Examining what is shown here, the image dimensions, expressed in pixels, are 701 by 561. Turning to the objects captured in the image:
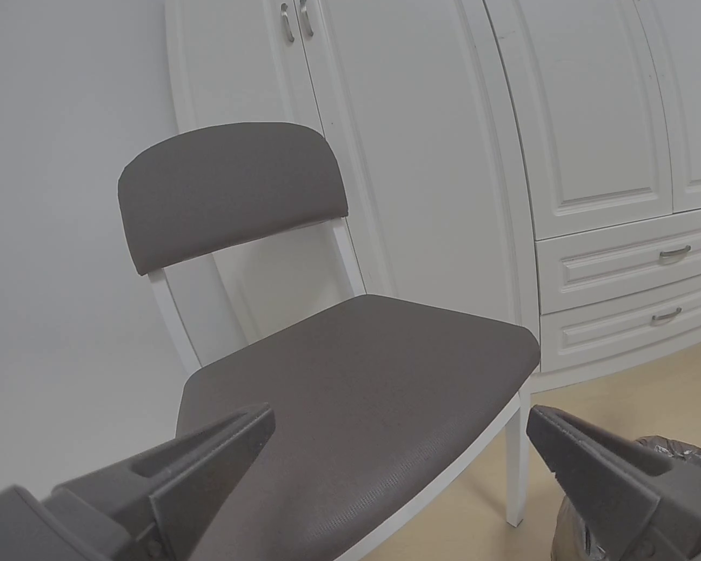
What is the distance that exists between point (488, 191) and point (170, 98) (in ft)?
3.63

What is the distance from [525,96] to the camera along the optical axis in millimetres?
426

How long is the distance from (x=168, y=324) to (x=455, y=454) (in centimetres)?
44.4

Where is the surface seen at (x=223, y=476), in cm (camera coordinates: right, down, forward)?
(-3.9, 5.6, 7.0)

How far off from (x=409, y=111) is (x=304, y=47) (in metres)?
0.28

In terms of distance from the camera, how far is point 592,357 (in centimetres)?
56.4

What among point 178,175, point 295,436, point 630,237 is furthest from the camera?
point 630,237

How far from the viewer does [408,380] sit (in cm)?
25.6

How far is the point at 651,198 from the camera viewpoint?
1.309 feet

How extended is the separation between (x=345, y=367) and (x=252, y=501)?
6.66 inches

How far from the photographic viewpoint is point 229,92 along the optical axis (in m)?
0.58

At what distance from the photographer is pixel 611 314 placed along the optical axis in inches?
20.25

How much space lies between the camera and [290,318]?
743 millimetres

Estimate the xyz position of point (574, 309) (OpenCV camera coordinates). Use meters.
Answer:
(0.534, 0.075, 0.538)

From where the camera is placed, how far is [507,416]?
25.9 cm

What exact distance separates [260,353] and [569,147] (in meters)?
0.70

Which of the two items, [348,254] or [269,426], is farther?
[348,254]

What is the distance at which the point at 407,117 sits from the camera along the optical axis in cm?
50.8

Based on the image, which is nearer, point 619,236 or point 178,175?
point 178,175

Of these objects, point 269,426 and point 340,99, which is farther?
point 340,99

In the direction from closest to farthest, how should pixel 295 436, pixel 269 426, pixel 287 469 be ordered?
pixel 269 426, pixel 287 469, pixel 295 436

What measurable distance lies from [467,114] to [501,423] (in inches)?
21.34

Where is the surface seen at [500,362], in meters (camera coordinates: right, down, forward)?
(0.140, 0.079, 0.235)
